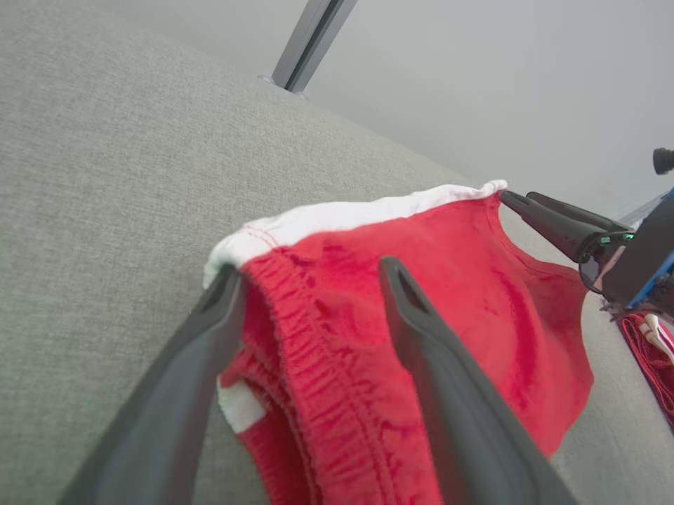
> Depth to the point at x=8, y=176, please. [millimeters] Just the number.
131
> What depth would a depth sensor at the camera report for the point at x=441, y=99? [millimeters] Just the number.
676
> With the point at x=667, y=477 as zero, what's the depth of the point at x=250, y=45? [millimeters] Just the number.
257
